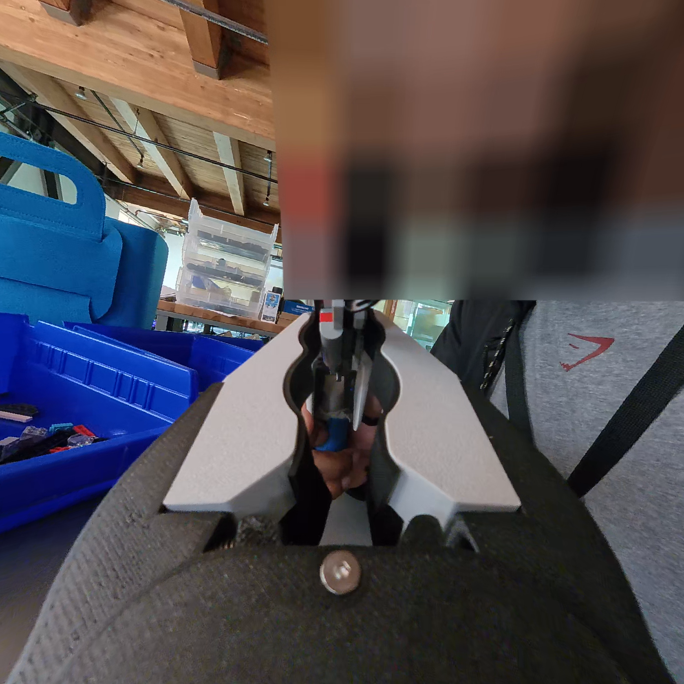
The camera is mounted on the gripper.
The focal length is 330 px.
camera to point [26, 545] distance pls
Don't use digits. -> Twenty centimetres
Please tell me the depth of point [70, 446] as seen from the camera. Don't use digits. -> Thirty-one centimetres
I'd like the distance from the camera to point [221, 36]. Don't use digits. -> Three hundred eighteen centimetres
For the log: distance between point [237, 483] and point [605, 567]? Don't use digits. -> Seven centimetres
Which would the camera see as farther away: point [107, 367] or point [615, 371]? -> Point [107, 367]
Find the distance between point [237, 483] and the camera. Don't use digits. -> Seven centimetres
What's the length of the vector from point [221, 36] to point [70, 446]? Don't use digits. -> Four hundred twenty-three centimetres
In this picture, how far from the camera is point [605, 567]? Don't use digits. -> Five centimetres
